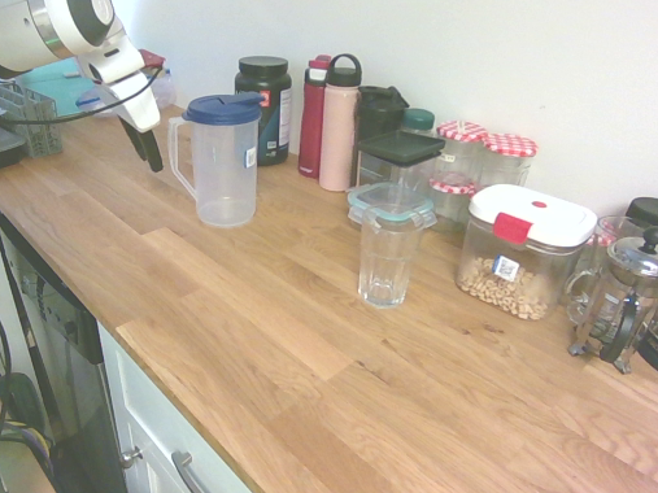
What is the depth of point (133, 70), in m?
0.693
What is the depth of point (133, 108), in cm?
70.5
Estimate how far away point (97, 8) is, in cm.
61.4
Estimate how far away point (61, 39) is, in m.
0.605
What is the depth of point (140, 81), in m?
0.702
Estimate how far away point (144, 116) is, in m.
0.716
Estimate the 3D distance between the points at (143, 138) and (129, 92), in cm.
10.4
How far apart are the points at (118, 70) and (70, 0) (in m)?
0.115
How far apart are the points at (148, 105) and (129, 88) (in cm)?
3.4
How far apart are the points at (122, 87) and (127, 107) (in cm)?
2.6
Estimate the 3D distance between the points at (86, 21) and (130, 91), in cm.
11.6
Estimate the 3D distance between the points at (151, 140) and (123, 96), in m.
0.114
